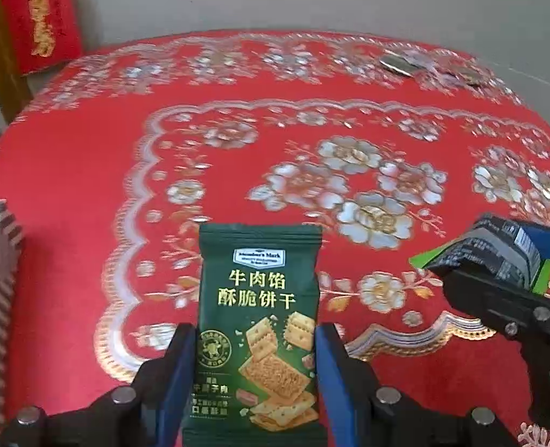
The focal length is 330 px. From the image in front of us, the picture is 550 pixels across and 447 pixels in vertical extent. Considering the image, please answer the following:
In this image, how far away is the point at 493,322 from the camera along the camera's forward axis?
97 mm

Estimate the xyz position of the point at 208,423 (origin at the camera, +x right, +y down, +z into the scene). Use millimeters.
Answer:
(-22, 69, 98)

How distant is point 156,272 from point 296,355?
114 mm

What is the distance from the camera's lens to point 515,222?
0.128m

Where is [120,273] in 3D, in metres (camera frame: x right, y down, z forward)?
(-0.096, 0.030, 0.188)

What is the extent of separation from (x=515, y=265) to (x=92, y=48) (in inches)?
27.89

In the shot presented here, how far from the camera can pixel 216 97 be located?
341 mm

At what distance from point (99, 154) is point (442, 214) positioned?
0.301 m

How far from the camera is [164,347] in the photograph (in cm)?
15.9

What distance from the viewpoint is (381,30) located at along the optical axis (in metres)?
0.560

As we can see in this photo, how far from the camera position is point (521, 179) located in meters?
0.282

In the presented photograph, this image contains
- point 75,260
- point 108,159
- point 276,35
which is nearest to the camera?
point 75,260

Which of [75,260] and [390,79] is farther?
[390,79]

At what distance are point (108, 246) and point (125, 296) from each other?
0.144ft

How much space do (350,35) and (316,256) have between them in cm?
56.8

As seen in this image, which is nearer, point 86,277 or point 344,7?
point 86,277

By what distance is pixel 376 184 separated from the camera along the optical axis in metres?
0.254

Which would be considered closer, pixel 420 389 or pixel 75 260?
pixel 420 389

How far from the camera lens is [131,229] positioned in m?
0.212

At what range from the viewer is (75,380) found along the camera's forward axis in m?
0.140

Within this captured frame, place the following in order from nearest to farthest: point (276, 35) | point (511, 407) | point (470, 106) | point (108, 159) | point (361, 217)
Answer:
point (511, 407), point (361, 217), point (108, 159), point (470, 106), point (276, 35)

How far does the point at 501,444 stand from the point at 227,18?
65.8 centimetres

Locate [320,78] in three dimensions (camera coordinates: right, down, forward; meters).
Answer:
(0.059, -0.184, 0.387)
